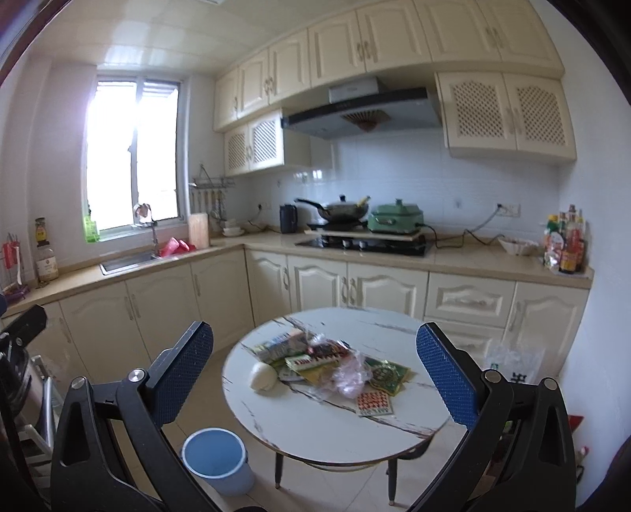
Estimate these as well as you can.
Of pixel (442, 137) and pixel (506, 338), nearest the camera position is pixel (506, 338).
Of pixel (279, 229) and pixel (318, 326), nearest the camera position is pixel (318, 326).
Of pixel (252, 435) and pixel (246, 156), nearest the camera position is pixel (252, 435).
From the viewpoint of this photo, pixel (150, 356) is 112 cm away.
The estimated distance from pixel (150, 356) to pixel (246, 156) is 168 cm.
